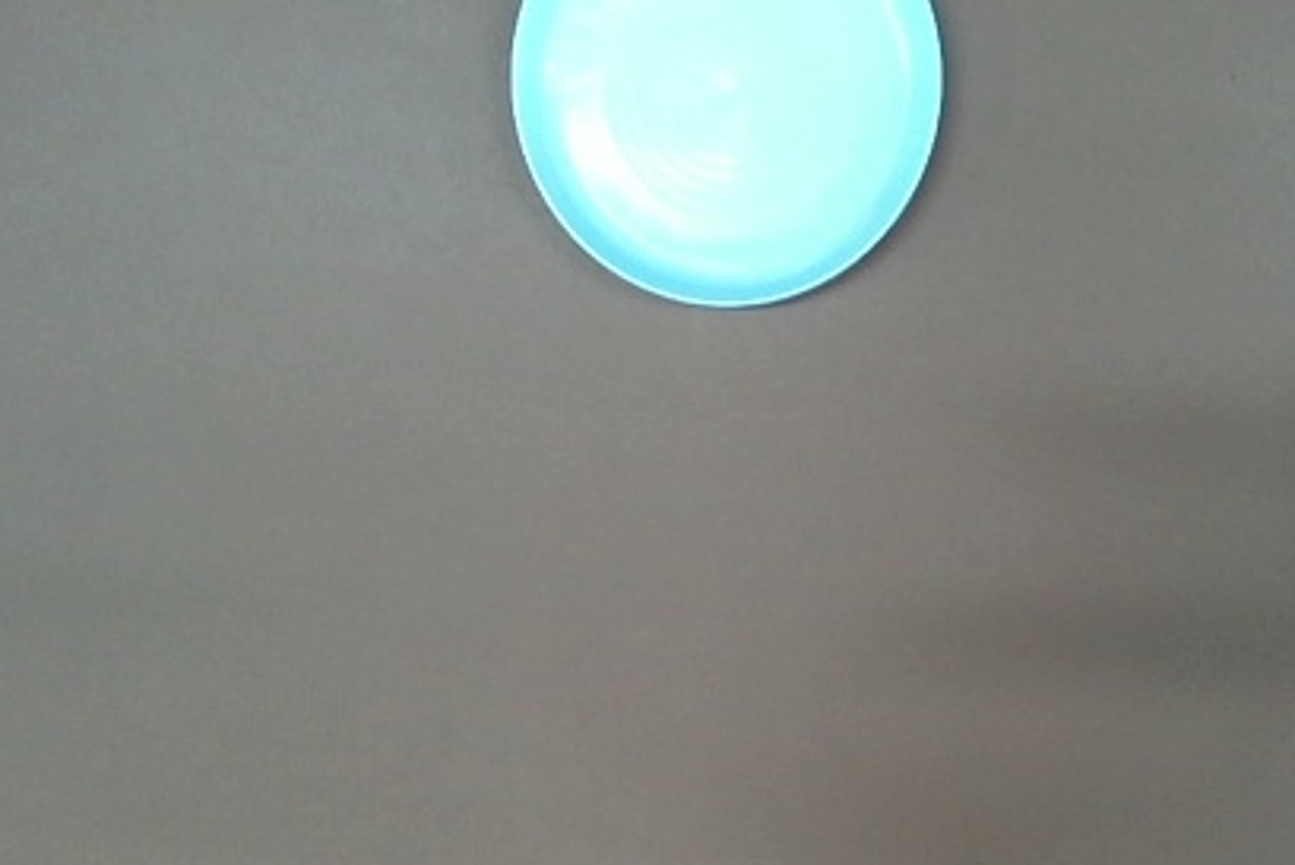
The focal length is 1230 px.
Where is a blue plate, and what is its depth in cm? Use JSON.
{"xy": [723, 68], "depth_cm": 53.2}
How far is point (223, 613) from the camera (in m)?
0.609
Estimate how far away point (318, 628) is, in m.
0.609
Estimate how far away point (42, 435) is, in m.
0.590
